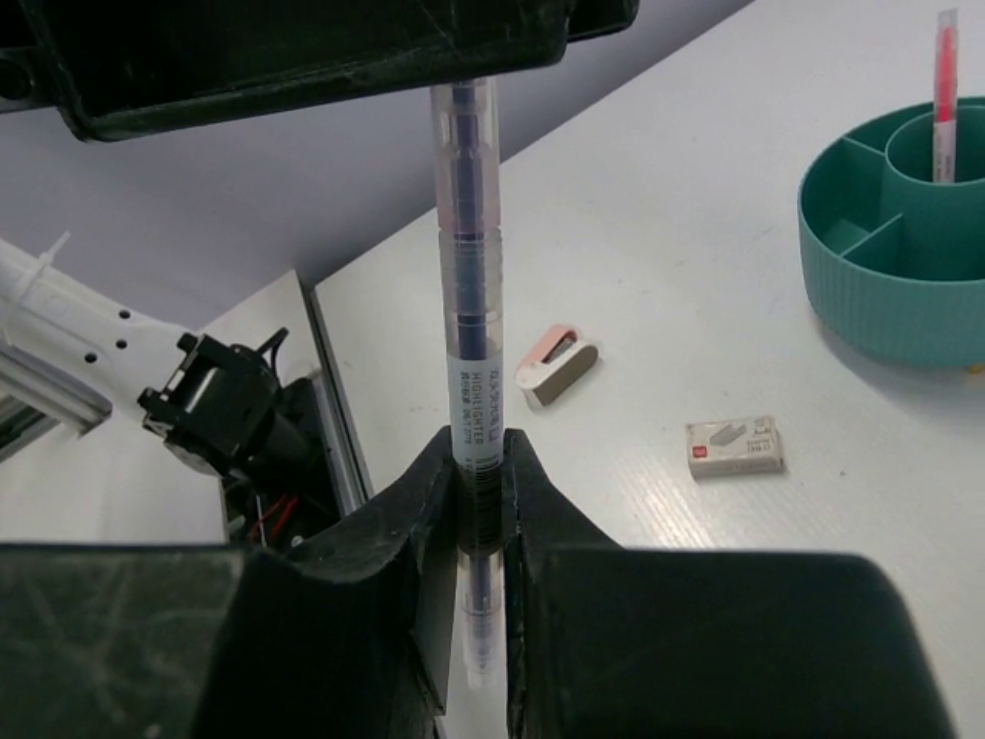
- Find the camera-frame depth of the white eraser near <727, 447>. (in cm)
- about 37.2 cm
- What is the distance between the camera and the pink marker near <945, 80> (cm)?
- about 30.9 cm
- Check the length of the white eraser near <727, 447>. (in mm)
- about 53 mm
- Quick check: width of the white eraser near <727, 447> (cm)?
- about 3.2 cm
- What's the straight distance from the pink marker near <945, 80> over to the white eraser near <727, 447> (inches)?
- about 8.9 in
